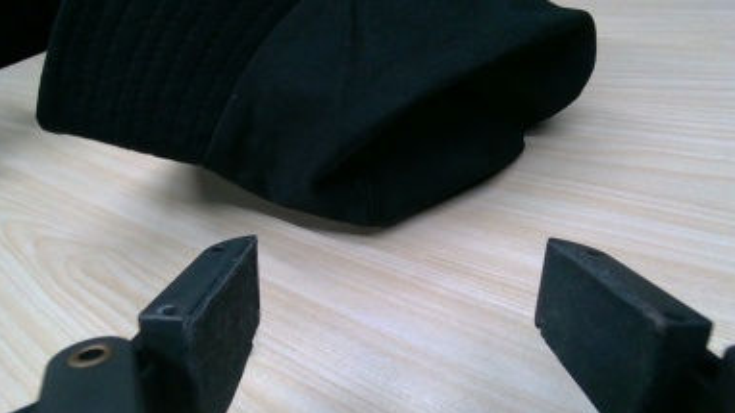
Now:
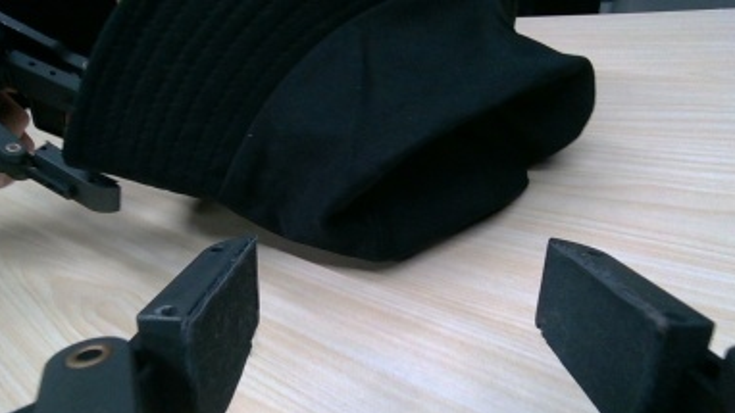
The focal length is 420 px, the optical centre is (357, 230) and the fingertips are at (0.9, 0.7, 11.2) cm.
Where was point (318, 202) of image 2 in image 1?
[306, 166]
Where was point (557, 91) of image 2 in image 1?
[555, 49]
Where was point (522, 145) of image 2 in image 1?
[518, 106]
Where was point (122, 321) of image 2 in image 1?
[108, 279]
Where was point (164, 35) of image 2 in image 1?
out of view
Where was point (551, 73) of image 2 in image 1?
[549, 29]
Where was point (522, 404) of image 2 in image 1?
[517, 360]
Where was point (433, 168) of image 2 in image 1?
[429, 128]
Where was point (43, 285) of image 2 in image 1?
[25, 243]
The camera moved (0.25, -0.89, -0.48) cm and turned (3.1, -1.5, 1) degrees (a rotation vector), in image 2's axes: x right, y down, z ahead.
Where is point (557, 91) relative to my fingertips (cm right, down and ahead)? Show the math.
Same point in image 1: (555, 49)
Lens distortion: small
Corrected for the turn = (555, 49) rotated by (-3.1, 1.5, -1) degrees = (561, 70)
Parallax in y = 70 - 91 = -21 px
Pixels from centre = 70 - 230 = -160 px
Depth = (focal length * move down - pixels from centre * move ahead) / parallax = (420 * (-0.89) - (-160) * (-0.48)) / (-21) = (-373.8 - 76.8) / (-21) = -450.6 / (-21) = 21.5 cm
Right of the camera = (x - centre x) * depth / focal length = (557 - 357) * 21.5 / 420 = 10.2 cm
Down from the camera = (y - centre y) * depth / focal length = (91 - 230) * 21.5 / 420 = -7.1 cm
Offset = (right, down, depth) - fingertips = (10.2, -7.1, 21.5) - (0.9, 0.7, 11.2) = (9.3, -7.8, 10.3) cm
Between the fingers? no
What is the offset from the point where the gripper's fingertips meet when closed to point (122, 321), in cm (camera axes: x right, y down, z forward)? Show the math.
Same point in image 1: (108, 279)
Lens distortion: small
Corrected for the turn = (108, 279) rotated by (-3.1, 1.5, -1) degrees = (122, 306)
Parallax in y = 306 - 321 = -15 px
Pixels from centre = 306 - 230 = 76 px
Depth = (focal length * move down - pixels from centre * move ahead) / parallax = (420 * (-0.89) - 76 * (-0.48)) / (-15) = (-373.8 - (-36.48)) / (-15) = -337.32 / (-15) = 22.5 cm
Right of the camera ~ -12.7 cm
Down from the camera ~ 5.0 cm
Offset = (right, down, depth) - fingertips = (-12.7, 5.0, 22.5) - (0.9, 0.7, 11.2) = (-13.6, 4.3, 11.3) cm
Between the fingers? no
